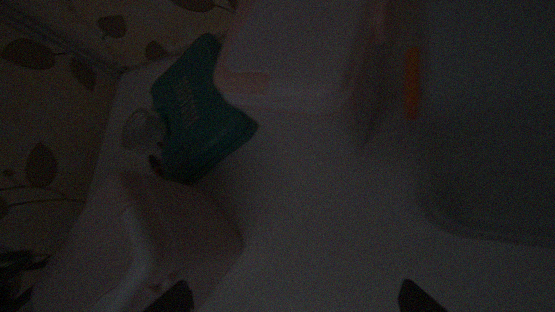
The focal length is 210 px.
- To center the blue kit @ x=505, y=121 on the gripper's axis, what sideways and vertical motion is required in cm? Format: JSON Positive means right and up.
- {"right_cm": 11.9, "up_cm": 6.1}
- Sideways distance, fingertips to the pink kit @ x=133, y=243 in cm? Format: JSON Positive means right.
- {"right_cm": -16.6}
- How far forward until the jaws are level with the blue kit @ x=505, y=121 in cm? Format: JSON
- {"value_cm": 5.6}
